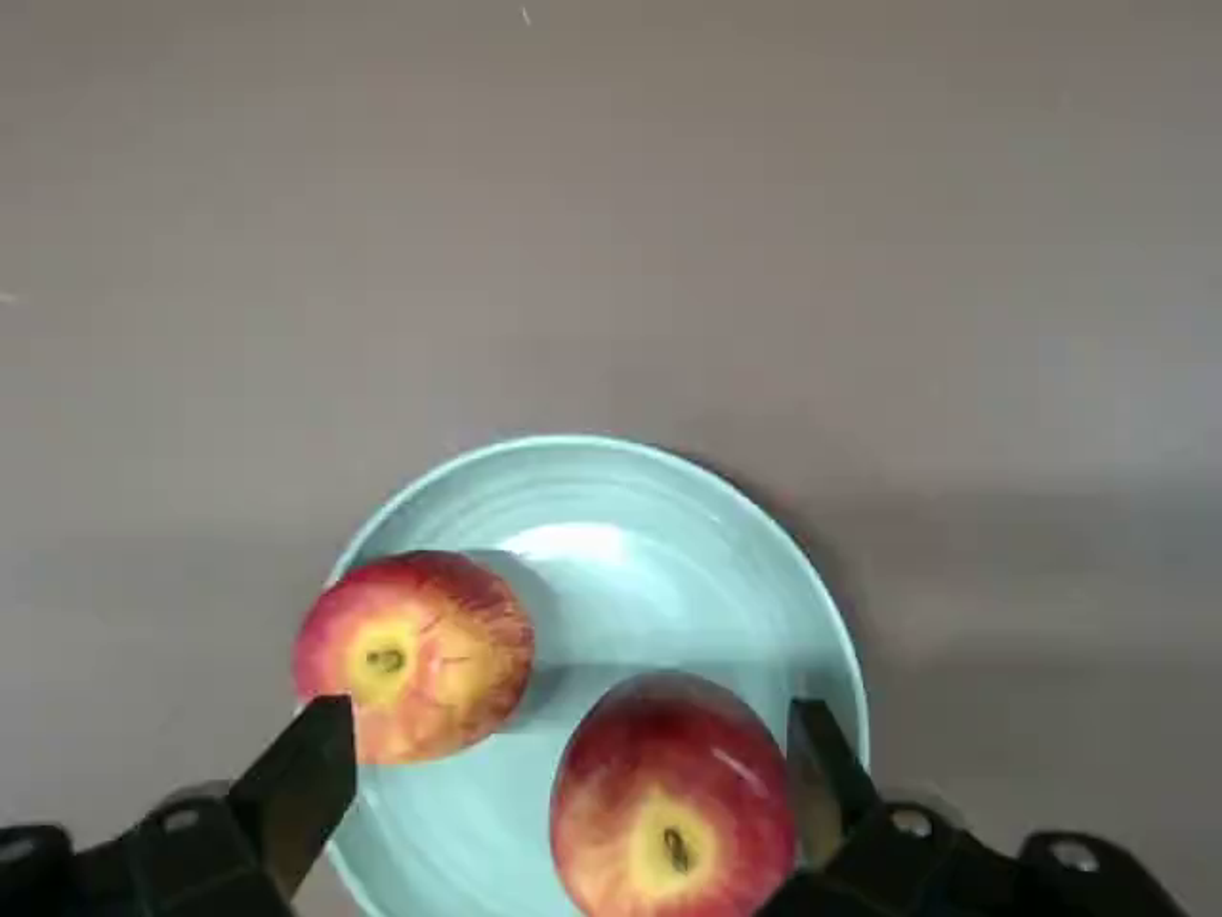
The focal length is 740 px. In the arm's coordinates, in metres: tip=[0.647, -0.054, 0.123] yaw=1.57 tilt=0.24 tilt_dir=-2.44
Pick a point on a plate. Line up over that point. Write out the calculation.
Plate: at (642, 564)
Going straight down, the gripper lands at: (647, 626)
Offset right in the picture ≈ -0.001 m
Offset up in the picture ≈ 0.023 m
Picture right, in the arm's axes = (cos(yaw), sin(yaw)) = (cos(1.57), sin(1.57)) = (0.001, 1.000)
Picture up, in the arm's axes = (-sin(yaw), cos(yaw)) = (-1.000, 0.001)
Move = offset right × picture right + offset up × picture up = -0.001 × (0.001, 1.000) + 0.023 × (-1.000, 0.001) = (-0.023, -0.001) m
New position = tip + move = (0.647, -0.054) + (-0.023, -0.001) = (0.624, -0.055) m
Length of the move = √((-0.023)² + (-0.001)²) = 0.023 m
Already lined up (within 0.02 m)? 0.023 ≥ 0.02, so no
